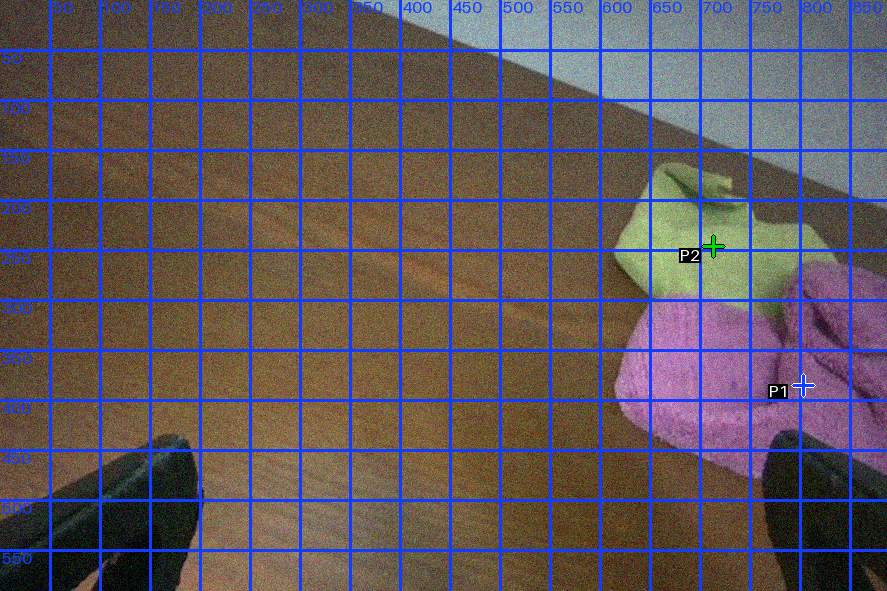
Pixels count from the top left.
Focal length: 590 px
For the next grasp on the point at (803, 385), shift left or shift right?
Right.
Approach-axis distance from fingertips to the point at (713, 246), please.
28.7 cm.
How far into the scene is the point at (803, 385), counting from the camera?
30.1 cm.
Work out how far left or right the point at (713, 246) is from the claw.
Right 15.8 cm.
